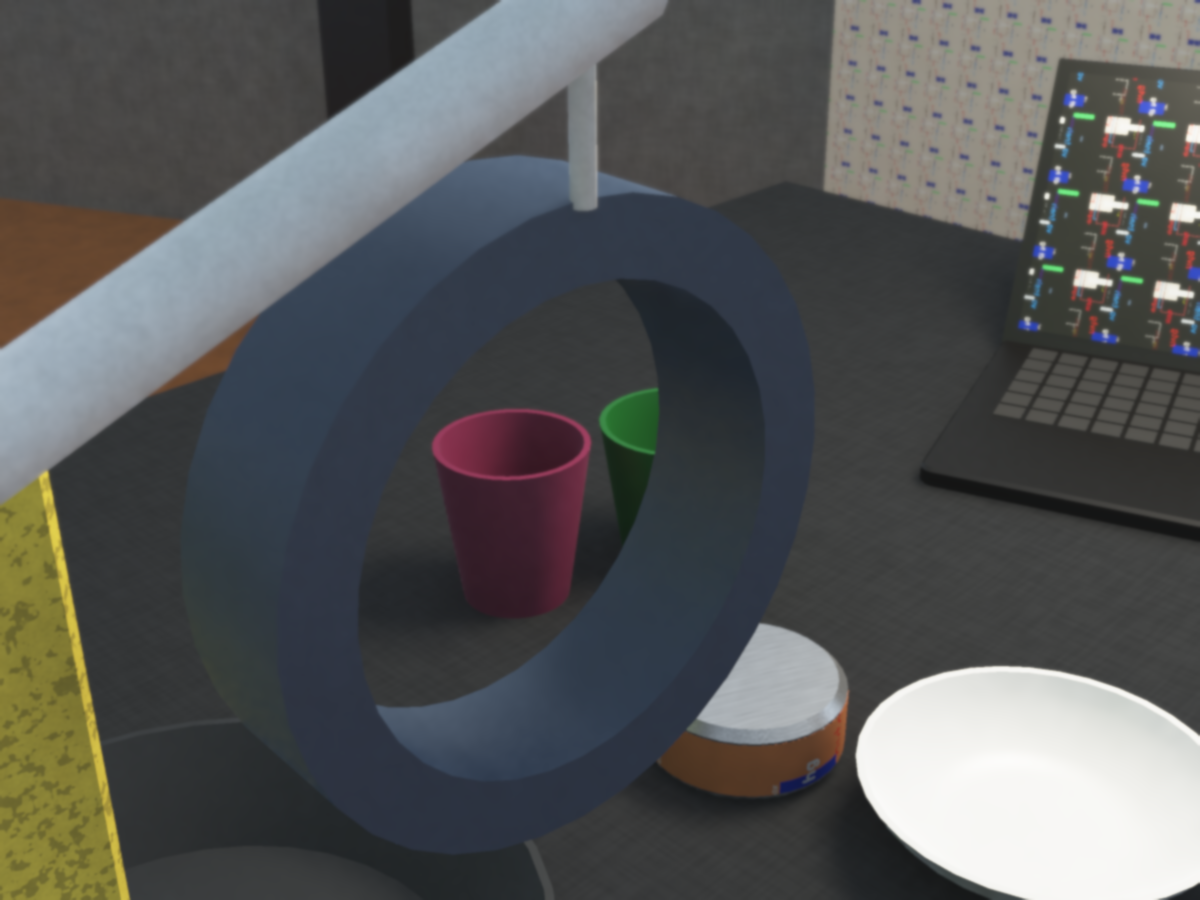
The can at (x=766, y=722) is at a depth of 60.4 cm.
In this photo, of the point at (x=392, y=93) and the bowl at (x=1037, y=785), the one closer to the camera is the point at (x=392, y=93).
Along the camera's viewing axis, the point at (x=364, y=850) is 57.8 cm out.
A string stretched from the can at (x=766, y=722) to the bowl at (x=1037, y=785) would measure 11.5 cm.
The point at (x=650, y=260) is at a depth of 20.6 cm.
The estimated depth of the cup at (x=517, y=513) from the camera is 70.1 cm.
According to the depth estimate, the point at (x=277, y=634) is 18.4 cm from the camera.
